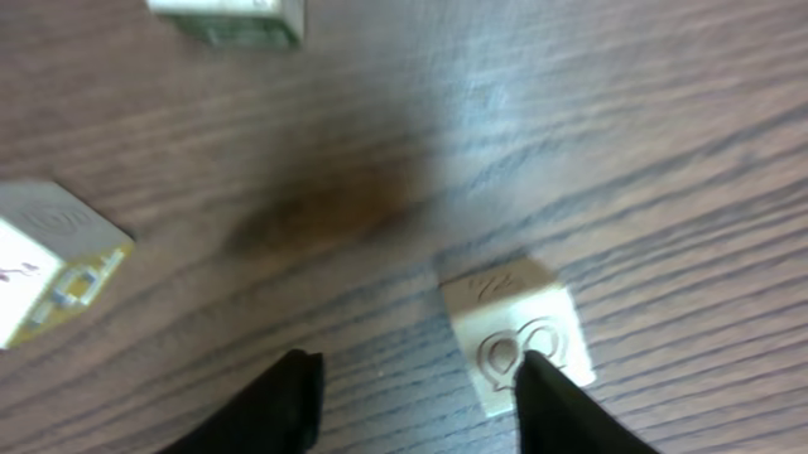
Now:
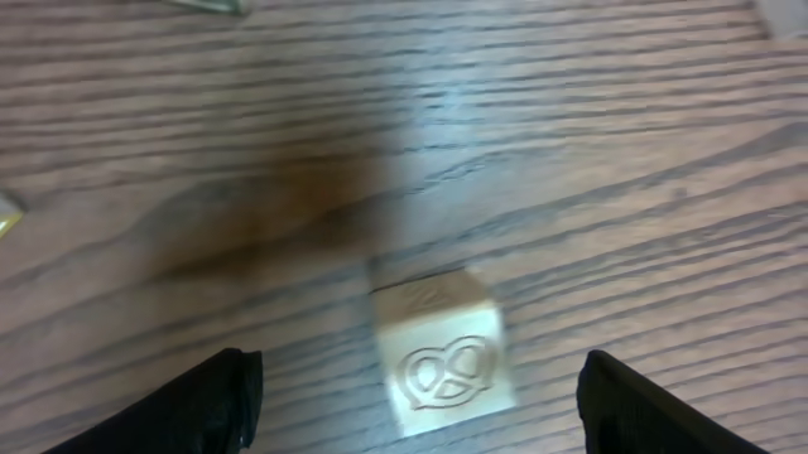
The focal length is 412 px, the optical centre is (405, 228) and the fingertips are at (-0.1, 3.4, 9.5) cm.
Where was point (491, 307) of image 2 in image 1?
[559, 289]
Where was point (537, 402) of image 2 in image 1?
[612, 381]
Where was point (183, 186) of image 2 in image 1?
[261, 204]
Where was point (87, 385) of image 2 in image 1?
[200, 386]
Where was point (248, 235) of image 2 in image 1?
[320, 243]
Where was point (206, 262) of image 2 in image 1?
[286, 271]
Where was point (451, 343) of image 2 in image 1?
[524, 326]
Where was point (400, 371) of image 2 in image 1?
[479, 356]
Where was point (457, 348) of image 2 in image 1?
[530, 330]
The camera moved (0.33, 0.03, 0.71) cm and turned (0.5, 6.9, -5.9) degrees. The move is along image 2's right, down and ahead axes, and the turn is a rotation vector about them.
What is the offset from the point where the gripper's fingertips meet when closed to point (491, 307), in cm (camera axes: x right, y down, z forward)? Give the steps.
Same point in image 1: (559, 289)
Lens distortion: small
With the camera's turn undone = (559, 289) rotated by (-0.5, -6.9, 5.9) degrees = (498, 303)
Disparity in x = 498 - 491 = 7 px, too small to triangulate
Depth by eye ≈ 10.1 cm
Right of the camera = (x - centre x) × depth / focal length = (491 - 405) × 10.1 / 412 = 2.1 cm
Down from the camera = (y - centre y) × depth / focal length = (307 - 228) × 10.1 / 412 = 1.9 cm
Offset = (right, down, depth) - fingertips = (2.1, 1.9, 10.1) - (-0.1, 3.4, 9.5) = (2.2, -1.5, 0.6) cm
Between the fingers? maybe
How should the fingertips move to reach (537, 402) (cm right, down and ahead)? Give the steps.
Same point in image 1: (612, 381)
Lens distortion: small
With the camera's turn undone = (612, 381) rotated by (-0.5, -6.9, 5.9) degrees = (538, 395)
Disparity in y = 395 - 402 = -7 px, too small to triangulate
Depth by eye ≈ 13.8 cm
Right of the camera = (x - centre x) × depth / focal length = (537 - 405) × 13.8 / 412 = 4.4 cm
Down from the camera = (y - centre y) × depth / focal length = (402 - 228) × 13.8 / 412 = 5.8 cm
Offset = (right, down, depth) - fingertips = (4.4, 5.8, 13.8) - (-0.1, 3.4, 9.5) = (4.5, 2.4, 4.3) cm
Between the fingers? no
